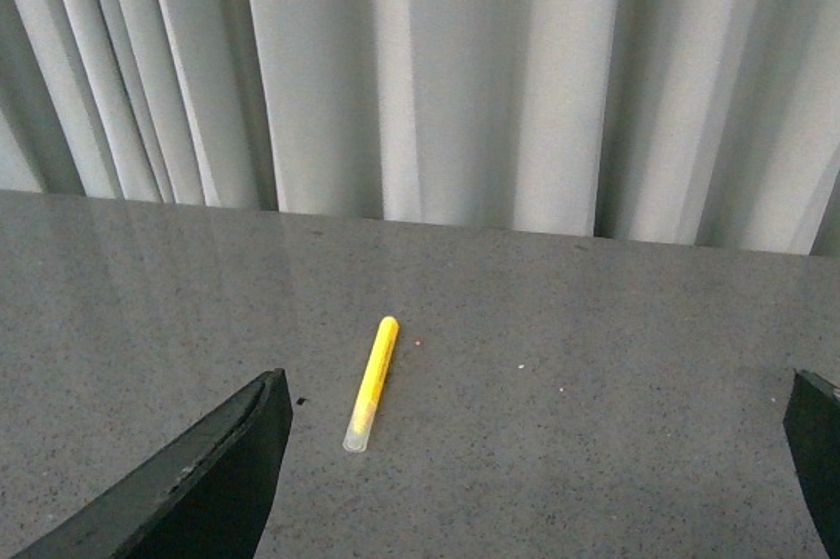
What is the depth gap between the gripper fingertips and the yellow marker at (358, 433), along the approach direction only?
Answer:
Something like 22.1 centimeters.
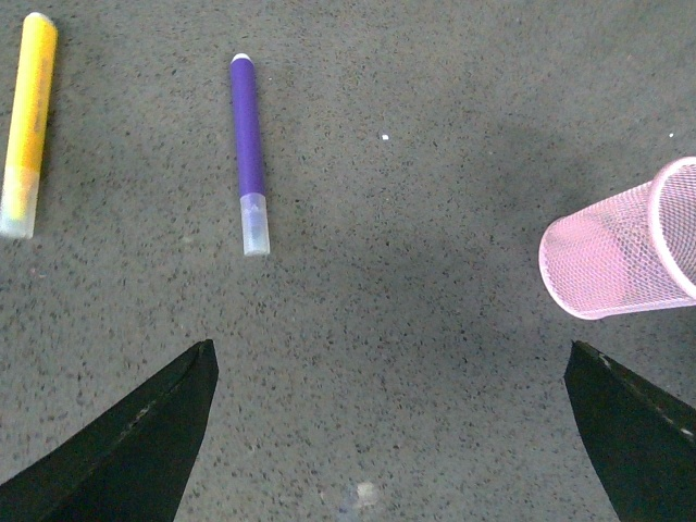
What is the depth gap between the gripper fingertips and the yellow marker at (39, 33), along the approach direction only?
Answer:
Something like 20.1 centimeters.
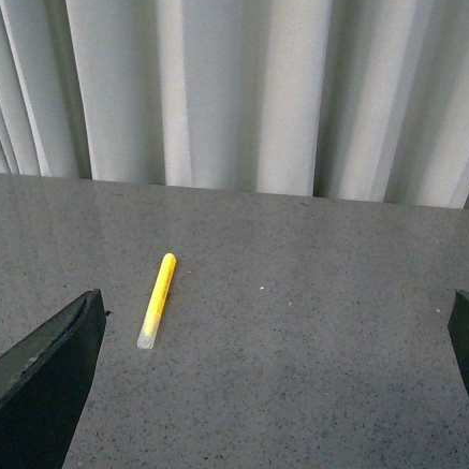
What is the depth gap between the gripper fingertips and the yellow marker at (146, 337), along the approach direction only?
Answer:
Something like 21.7 centimeters.
